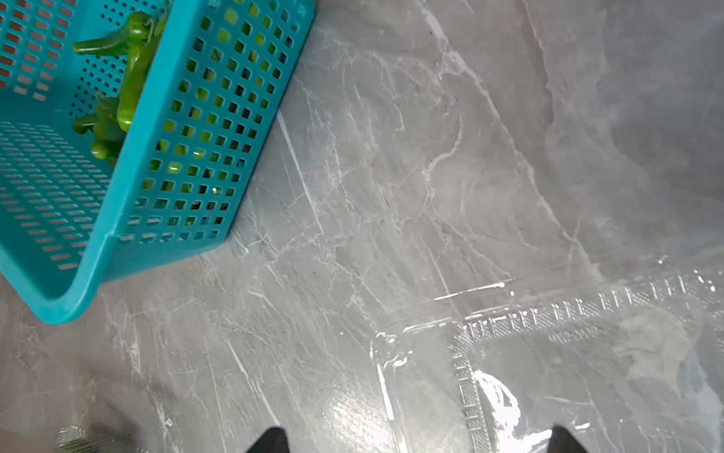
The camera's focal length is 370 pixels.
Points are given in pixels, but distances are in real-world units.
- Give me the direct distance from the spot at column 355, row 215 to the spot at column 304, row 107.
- 8.8 centimeters
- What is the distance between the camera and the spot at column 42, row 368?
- 43.0 centimeters
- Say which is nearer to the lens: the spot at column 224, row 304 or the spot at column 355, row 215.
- the spot at column 355, row 215
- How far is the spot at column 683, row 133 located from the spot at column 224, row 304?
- 31.6 centimeters
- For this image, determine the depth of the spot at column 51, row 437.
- 40.9 centimeters
